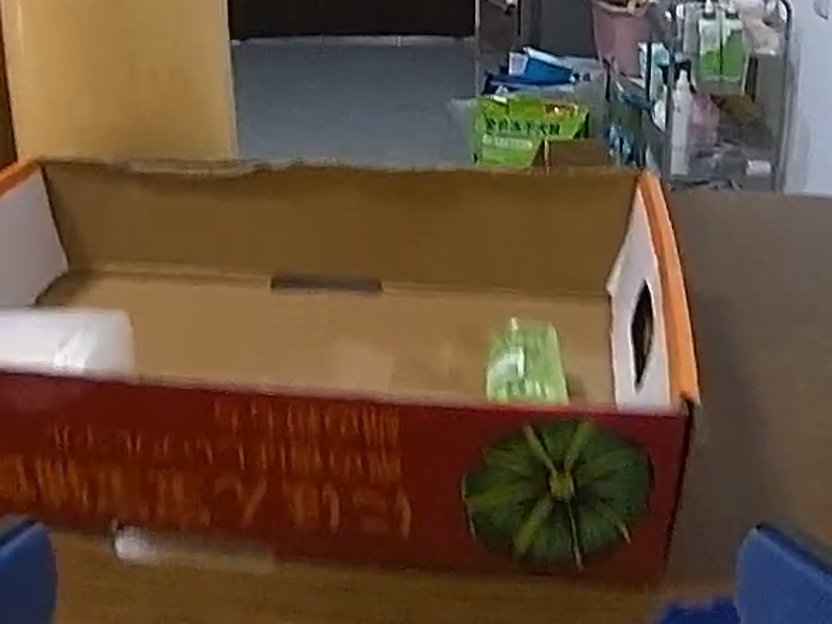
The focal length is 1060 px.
Input: Does the green pumpkin fit in 1.1 inches of space side to side?
Output: no
Input: Please give distance of the green pumpkin @ (x=551, y=494) from the cardboard box @ (x=314, y=316).
Output: 8.9 inches
